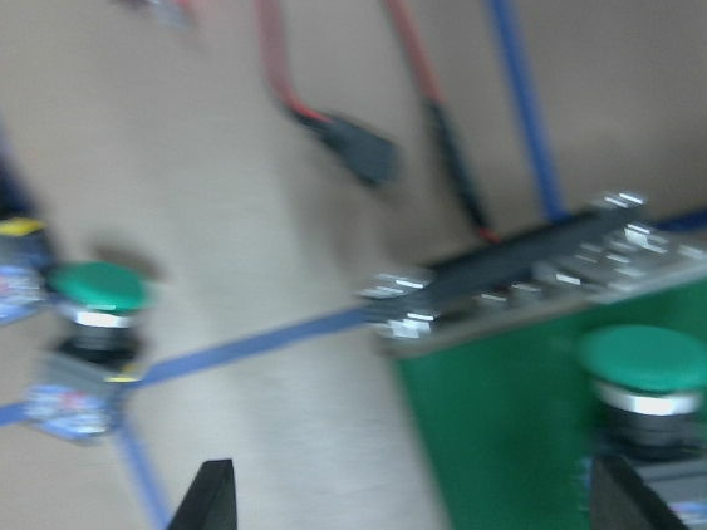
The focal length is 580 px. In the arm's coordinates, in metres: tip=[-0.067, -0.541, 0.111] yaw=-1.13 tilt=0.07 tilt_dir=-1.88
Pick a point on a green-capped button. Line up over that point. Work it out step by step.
Green-capped button: at (639, 358)
Going straight down, the gripper lands at: (375, 334)
Gap right in the image ≈ 0.090 m
Gap up in the image ≈ 0.012 m (measured in the arm's xy plane; from this camera angle, the point appears below the landing spot)
Image right, in the arm's axes = (cos(yaw), sin(yaw)) = (cos(-1.13), sin(-1.13)) = (0.427, -0.904)
Image up, in the arm's axes = (-sin(yaw), cos(yaw)) = (0.904, 0.427)
Move = gap right * image right + gap up * image up = 0.090 * (0.427, -0.904) + 0.012 * (0.904, 0.427) = (0.049, -0.076) m
Target = tip + move = (-0.067, -0.541) + (0.049, -0.076) = (-0.018, -0.617) m
Length of the move = sqrt(0.049^2 + (-0.076)^2) = 0.090 m
Lined up already (within 0.02 m)? 0.090 >= 0.02, so no
